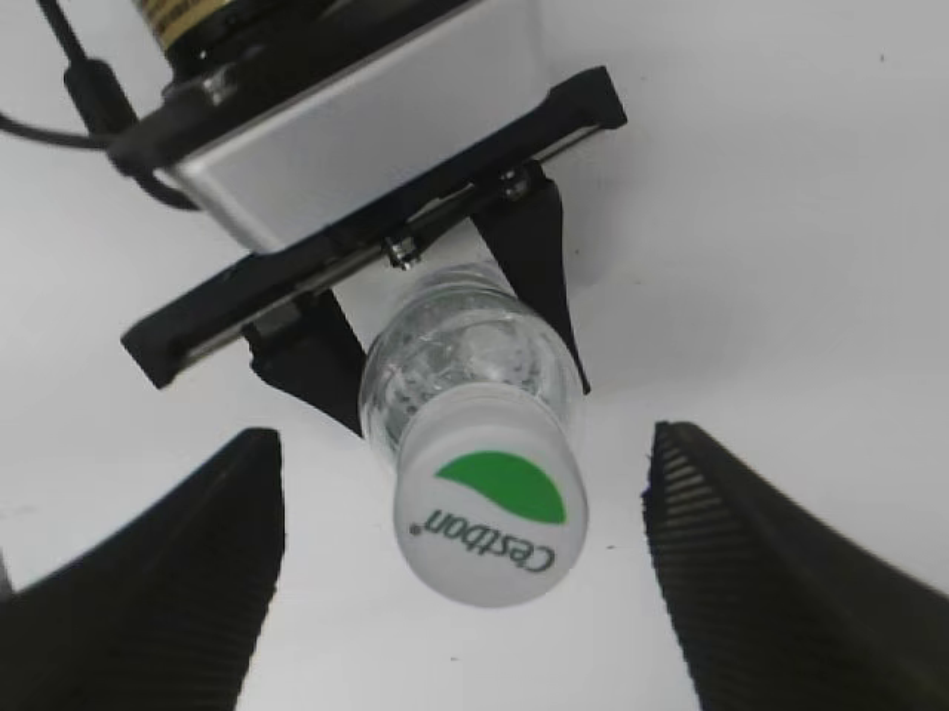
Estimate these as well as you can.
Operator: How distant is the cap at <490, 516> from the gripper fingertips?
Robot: 1.4 cm
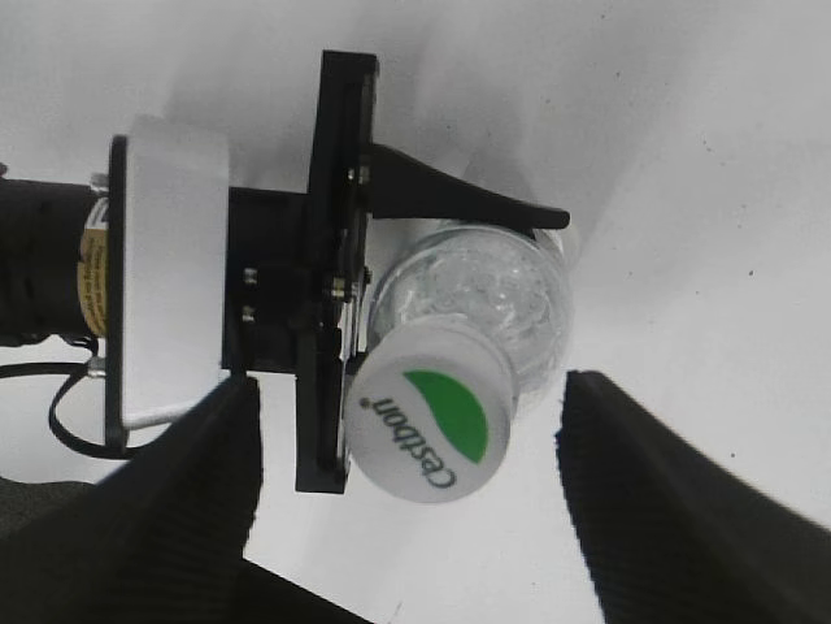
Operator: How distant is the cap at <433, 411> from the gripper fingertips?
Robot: 1.5 cm
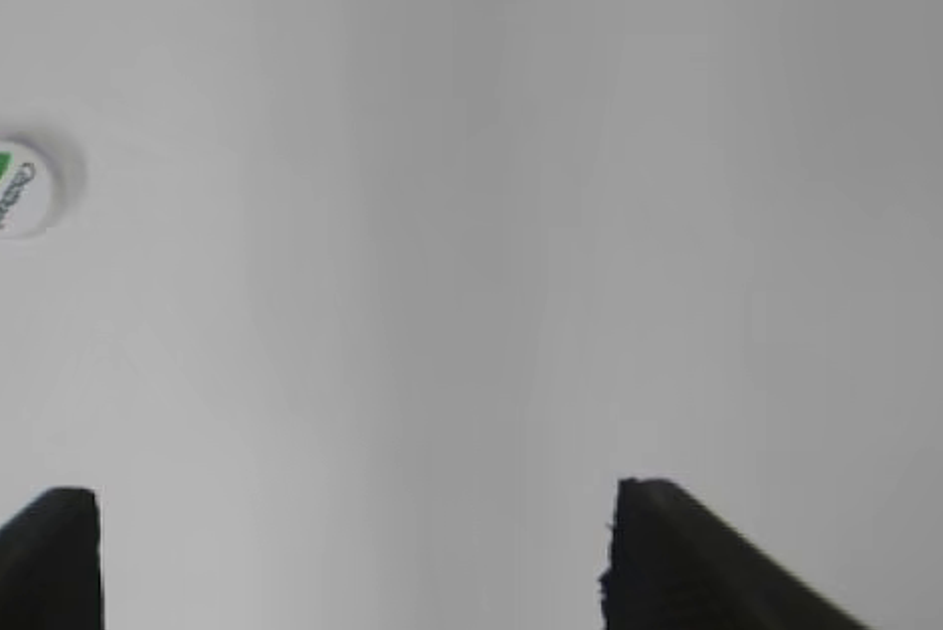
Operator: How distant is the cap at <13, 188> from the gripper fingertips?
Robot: 23.4 cm
